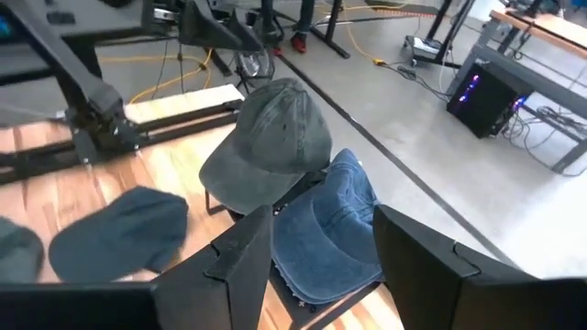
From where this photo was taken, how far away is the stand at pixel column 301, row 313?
0.40 m

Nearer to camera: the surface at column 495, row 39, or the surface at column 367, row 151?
The surface at column 367, row 151

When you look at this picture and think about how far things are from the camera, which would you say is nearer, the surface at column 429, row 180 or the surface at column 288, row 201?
The surface at column 288, row 201

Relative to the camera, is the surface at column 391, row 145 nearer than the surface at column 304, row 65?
Yes

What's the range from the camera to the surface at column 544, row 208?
2.06 m

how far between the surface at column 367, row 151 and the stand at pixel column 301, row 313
1.87 m

